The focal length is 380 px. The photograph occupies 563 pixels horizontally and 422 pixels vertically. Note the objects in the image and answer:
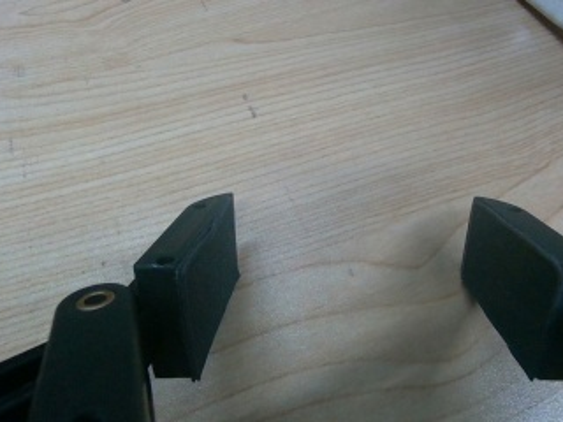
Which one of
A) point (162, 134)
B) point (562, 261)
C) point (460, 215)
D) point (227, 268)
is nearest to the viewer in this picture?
point (562, 261)

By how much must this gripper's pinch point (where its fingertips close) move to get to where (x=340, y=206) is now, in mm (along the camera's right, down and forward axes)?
(-2, -9, 3)

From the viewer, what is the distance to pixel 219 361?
97mm

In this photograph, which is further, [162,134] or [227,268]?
[162,134]

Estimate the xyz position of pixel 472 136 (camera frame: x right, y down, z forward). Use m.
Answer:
(0.065, -0.025, 0.124)

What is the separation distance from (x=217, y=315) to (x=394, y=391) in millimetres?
47

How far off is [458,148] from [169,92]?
103 mm

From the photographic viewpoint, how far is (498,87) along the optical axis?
13.3 centimetres

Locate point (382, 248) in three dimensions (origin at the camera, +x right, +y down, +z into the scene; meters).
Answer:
(0.029, 0.011, 0.108)

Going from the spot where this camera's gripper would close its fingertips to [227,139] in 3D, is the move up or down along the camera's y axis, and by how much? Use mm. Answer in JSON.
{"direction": "up", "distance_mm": 31}

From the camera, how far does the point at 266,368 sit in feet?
0.313

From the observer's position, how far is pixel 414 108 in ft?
0.431

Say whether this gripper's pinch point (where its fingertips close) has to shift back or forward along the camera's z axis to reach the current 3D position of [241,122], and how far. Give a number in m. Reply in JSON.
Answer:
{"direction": "forward", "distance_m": 0.021}

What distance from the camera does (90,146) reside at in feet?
0.435

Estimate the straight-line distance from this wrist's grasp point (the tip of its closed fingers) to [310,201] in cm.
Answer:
1.6

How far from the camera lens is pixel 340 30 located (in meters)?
0.153

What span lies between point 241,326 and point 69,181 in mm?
73

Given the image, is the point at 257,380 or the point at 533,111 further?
the point at 533,111

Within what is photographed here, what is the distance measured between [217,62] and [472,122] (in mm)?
96

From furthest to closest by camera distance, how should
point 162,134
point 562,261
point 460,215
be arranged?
1. point 162,134
2. point 460,215
3. point 562,261

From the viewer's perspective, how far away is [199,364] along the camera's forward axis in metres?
0.074

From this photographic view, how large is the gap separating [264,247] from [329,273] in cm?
2.0

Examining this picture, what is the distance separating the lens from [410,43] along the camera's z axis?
0.147 metres

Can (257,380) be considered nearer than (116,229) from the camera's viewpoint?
Yes

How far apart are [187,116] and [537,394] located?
0.431 ft

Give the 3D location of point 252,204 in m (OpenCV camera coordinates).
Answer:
(-0.008, -0.002, 0.118)

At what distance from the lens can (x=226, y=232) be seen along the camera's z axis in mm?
89
